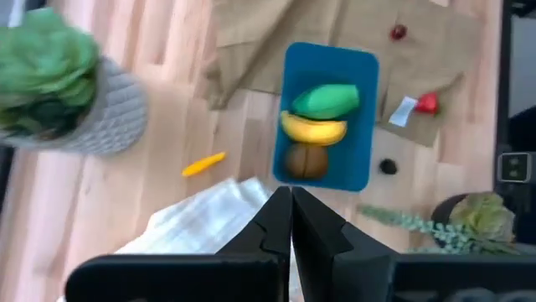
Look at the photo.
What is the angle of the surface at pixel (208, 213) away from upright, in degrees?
74 deg

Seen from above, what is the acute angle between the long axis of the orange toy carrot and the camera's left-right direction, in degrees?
27 deg

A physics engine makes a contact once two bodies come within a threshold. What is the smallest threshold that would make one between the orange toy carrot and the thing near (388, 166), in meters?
0.233 metres

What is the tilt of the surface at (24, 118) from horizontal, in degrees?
46 deg

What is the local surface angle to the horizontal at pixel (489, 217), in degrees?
15 deg

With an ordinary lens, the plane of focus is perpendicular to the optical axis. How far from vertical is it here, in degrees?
83 deg

